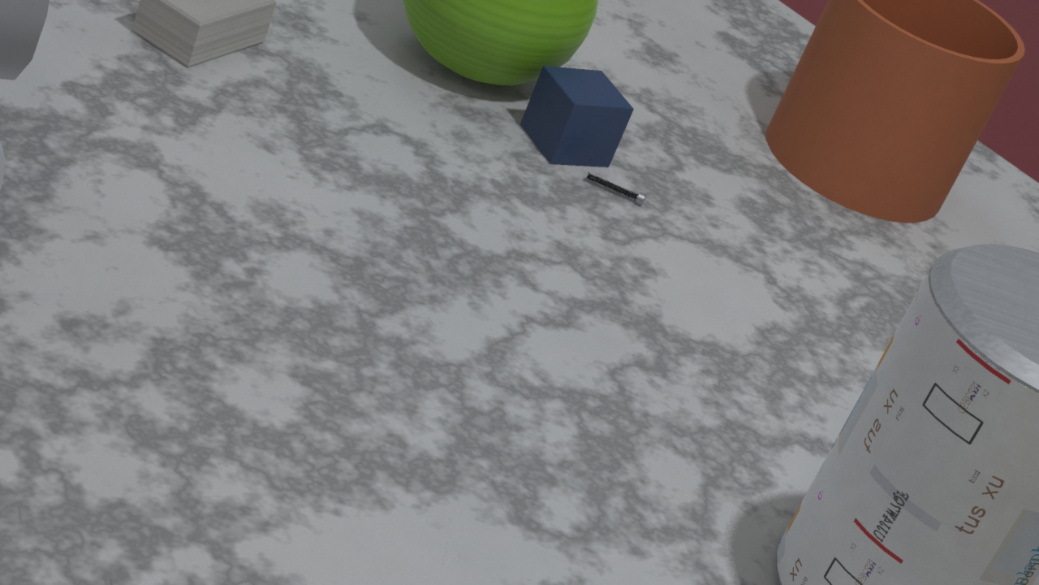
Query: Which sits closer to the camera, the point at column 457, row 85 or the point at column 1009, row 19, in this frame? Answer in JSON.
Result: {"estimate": "point at column 457, row 85"}
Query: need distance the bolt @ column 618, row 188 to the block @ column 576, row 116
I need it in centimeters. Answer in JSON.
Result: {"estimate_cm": 3.1}
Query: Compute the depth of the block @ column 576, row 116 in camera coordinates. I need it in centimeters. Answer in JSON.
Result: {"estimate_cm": 71.4}
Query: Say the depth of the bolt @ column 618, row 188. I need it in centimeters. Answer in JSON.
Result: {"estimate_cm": 72.0}
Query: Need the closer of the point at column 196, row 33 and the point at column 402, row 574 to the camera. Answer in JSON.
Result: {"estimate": "point at column 402, row 574"}
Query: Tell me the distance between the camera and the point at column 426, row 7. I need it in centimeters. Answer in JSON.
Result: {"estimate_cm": 72.7}
